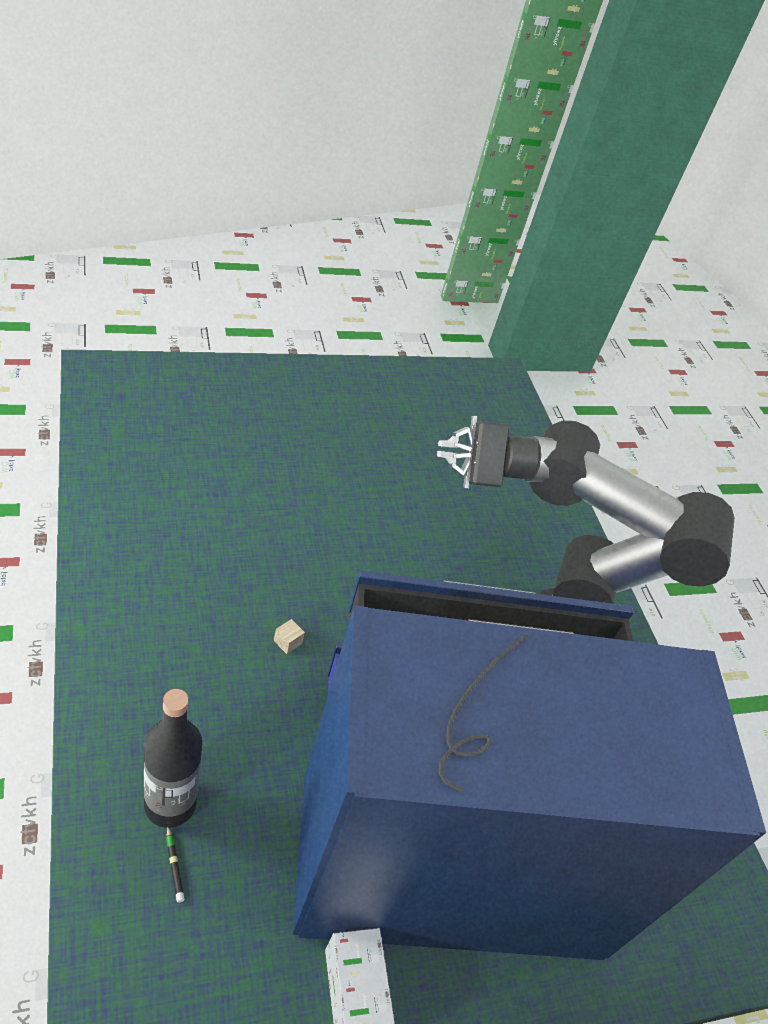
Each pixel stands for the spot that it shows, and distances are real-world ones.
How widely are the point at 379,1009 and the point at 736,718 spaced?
1.60 m

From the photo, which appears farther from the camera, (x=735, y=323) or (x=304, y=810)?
(x=735, y=323)

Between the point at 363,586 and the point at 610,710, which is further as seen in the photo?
the point at 363,586

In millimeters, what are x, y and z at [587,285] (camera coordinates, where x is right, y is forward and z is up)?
(690, 3024, 768)

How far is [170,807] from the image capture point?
1.25m

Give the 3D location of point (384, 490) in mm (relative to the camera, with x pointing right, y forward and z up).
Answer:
(1, 1846, 45)

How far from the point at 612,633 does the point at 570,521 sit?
575mm

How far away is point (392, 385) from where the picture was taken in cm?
208.0

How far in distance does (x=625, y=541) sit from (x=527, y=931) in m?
0.64

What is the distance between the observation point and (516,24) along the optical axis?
348.0cm

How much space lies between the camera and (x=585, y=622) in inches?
52.17

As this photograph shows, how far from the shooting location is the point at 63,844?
1256 mm

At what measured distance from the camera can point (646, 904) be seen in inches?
44.34

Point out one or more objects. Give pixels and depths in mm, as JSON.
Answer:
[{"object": "pen", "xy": [174, 866], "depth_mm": 1256}]

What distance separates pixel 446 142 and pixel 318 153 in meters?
0.61

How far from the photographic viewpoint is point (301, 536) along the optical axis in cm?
171.9

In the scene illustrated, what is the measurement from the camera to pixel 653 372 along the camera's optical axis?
342.8 centimetres

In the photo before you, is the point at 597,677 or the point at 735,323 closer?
the point at 597,677
